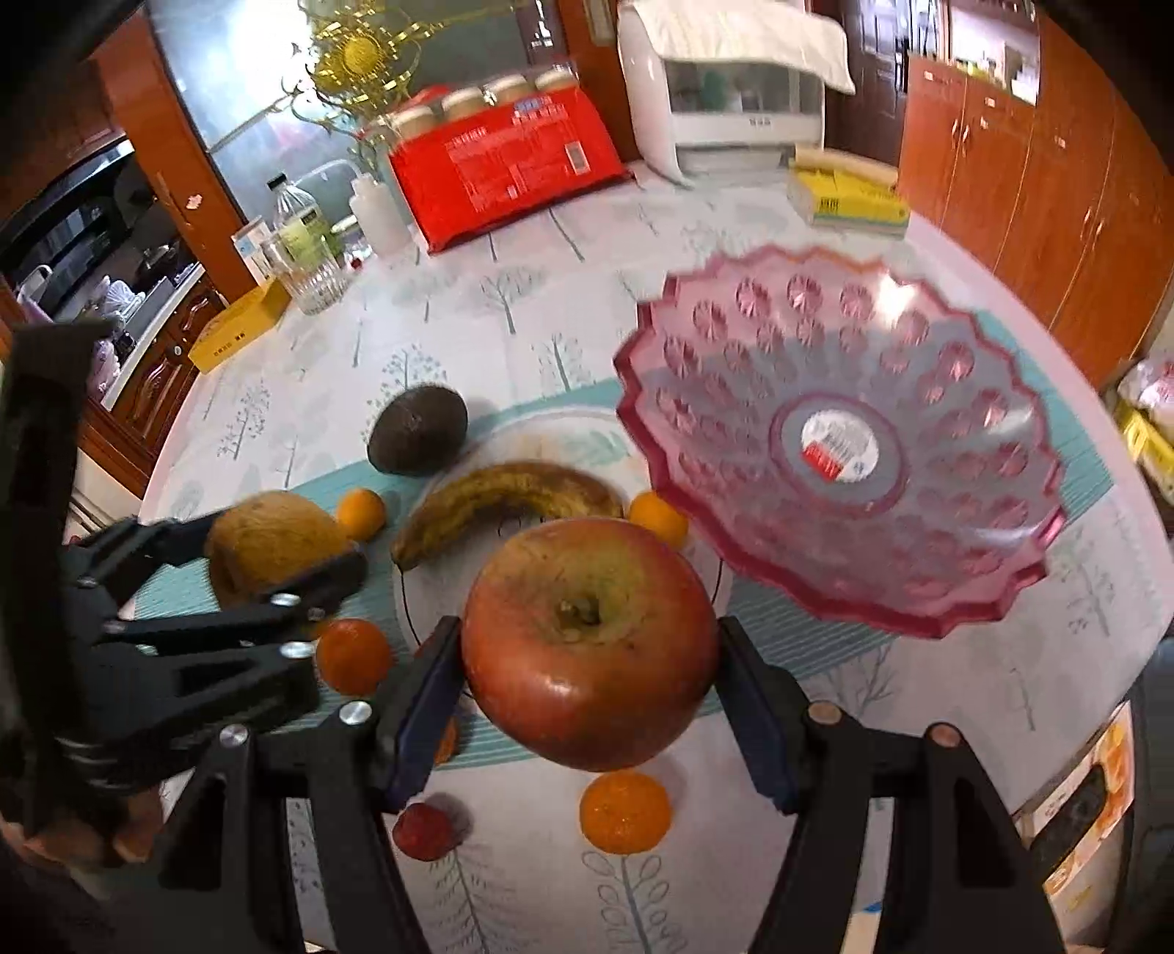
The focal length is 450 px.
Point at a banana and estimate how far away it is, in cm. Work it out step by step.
Pixel: (505, 495)
Endpoints: (402, 529), (601, 479)
Size in the image = sqrt((601 - 402)^2 + (529 - 479)^2) = 205 px
Physical size: about 11.6 cm
Depth = focal length * physical size / size in the image = 450 * 11.6 / 205 = 25.5 cm
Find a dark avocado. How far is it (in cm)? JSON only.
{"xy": [417, 430], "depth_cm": 26.5}
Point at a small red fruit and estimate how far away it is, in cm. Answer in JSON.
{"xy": [420, 828], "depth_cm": 16.2}
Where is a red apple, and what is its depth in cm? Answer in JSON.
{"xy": [590, 642], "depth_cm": 8.9}
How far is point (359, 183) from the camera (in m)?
0.438
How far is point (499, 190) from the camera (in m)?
0.443
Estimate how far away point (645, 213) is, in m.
0.451
